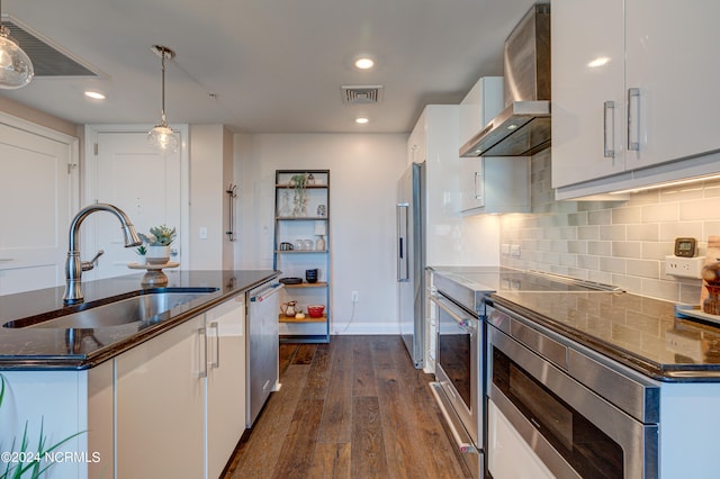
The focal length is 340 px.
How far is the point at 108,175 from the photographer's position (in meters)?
3.70

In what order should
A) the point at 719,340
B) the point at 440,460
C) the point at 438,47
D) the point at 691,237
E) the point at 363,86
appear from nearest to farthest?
the point at 719,340 < the point at 691,237 < the point at 440,460 < the point at 438,47 < the point at 363,86

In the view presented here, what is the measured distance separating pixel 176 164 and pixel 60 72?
4.22 ft

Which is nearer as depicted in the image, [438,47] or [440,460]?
[440,460]

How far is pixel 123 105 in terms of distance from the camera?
3.15m

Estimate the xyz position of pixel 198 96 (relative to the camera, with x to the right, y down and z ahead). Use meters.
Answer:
(-1.39, -1.24, 2.94)

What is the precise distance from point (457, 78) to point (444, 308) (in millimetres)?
1754

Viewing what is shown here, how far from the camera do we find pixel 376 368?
298 cm

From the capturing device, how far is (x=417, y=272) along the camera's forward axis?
115 inches

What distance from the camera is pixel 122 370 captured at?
2.82 ft

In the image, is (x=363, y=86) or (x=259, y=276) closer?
(x=259, y=276)

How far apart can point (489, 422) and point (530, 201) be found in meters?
1.51

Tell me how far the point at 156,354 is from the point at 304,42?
194 cm

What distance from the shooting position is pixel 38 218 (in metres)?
3.29

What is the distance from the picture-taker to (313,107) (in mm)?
3189

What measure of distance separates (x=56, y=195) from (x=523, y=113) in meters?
4.28

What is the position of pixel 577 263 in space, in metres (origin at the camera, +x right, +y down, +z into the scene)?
(1.21, 0.13, 1.90)

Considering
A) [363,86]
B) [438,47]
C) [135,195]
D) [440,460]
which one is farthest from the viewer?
[135,195]

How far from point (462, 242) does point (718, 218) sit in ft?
5.71

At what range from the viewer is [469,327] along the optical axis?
5.48 ft

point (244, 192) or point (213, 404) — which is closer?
point (213, 404)

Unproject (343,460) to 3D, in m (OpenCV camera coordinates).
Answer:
(-0.08, 1.15, 1.77)

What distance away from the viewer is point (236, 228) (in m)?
4.02
